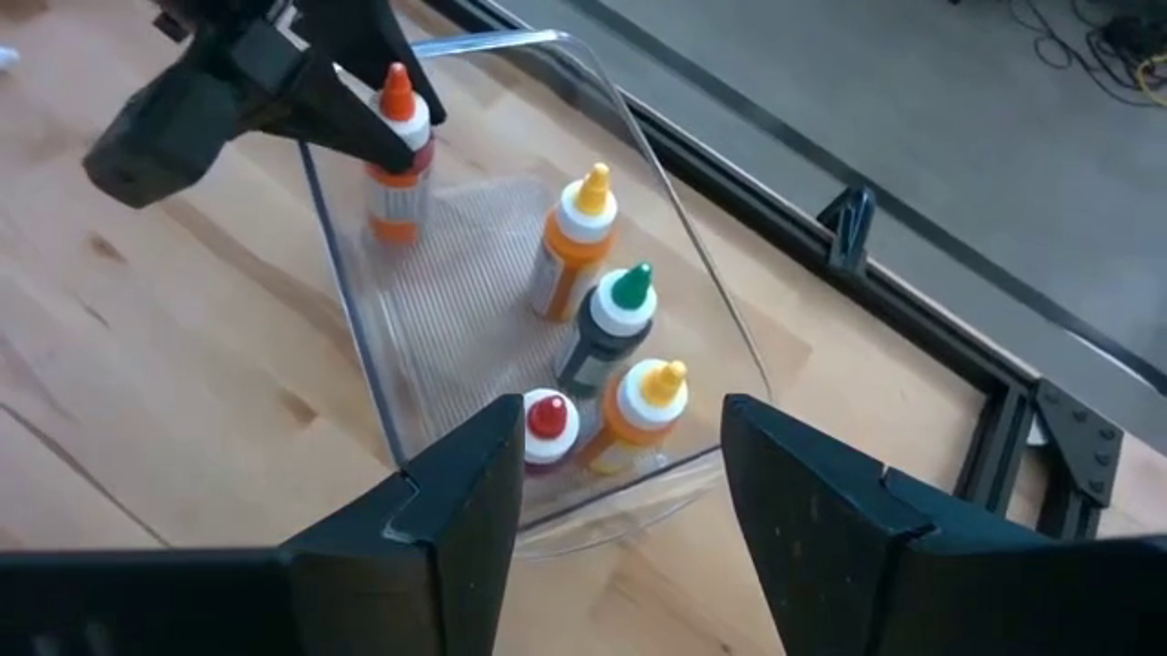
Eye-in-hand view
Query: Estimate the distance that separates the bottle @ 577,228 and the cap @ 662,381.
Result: 9 centimetres.
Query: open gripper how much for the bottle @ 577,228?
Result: 3 centimetres.
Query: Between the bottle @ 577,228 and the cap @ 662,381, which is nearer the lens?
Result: The cap.
